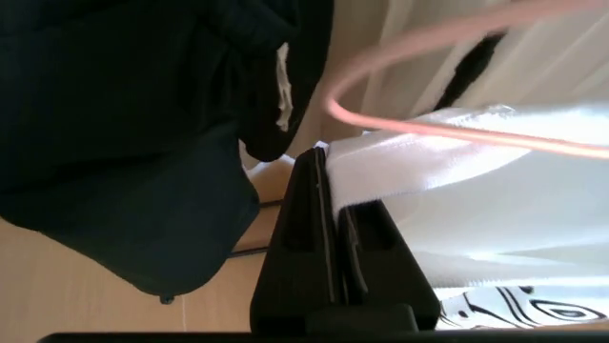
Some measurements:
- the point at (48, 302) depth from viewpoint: 109 centimeters
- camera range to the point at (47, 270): 114 centimeters
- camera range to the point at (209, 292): 111 centimeters
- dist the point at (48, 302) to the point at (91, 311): 16 centimeters
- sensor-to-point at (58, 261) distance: 115 centimeters
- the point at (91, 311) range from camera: 108 centimeters
